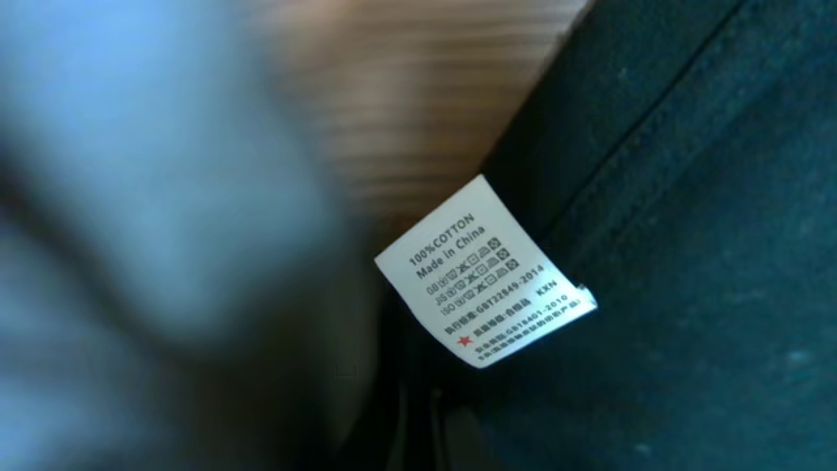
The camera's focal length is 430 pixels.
Would a move to the left bring the gripper in line with the white label located at (489, 296)? (Y/N)
Answer:
N
What's the camera depth reading for the white label located at (489, 296)? Give it in cm.
Answer:
9.0
According to the camera on the gripper, do we move up or down to point at the white label located at (489, 296)?
Answer:
up
